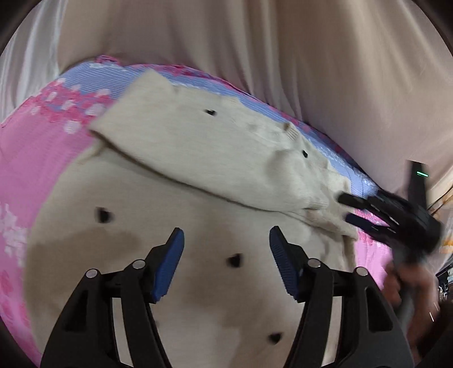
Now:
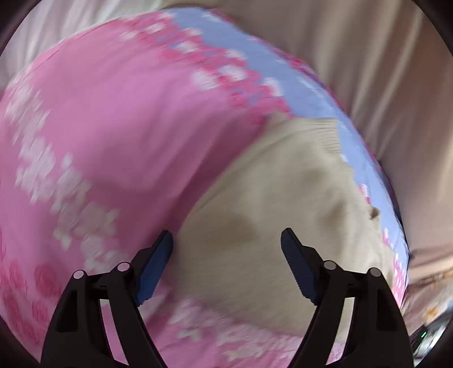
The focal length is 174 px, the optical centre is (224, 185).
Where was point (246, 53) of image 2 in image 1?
[117, 85]
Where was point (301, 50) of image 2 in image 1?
[178, 56]
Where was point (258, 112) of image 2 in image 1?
hidden
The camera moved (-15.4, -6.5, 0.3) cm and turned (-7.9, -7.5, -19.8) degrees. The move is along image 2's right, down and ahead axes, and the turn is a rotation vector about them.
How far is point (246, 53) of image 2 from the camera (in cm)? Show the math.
Match in image 1: (117, 85)
Lens distortion: too large to triangulate
Depth by eye ≈ 27.5 cm
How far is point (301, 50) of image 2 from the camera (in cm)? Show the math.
Match in image 1: (178, 56)
Lens distortion: too large to triangulate
Depth by eye ≈ 32.4 cm
